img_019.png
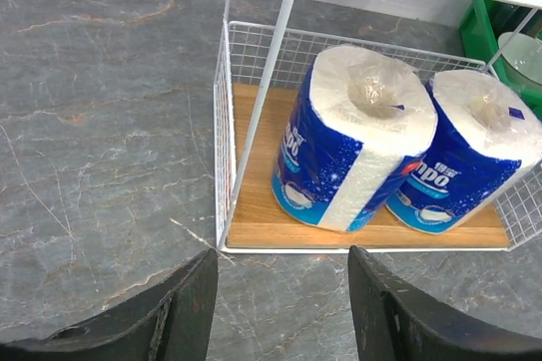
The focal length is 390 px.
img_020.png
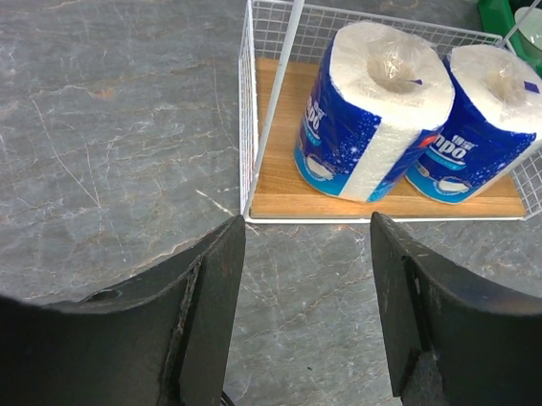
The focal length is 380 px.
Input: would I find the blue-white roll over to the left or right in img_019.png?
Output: right
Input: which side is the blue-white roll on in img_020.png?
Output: right
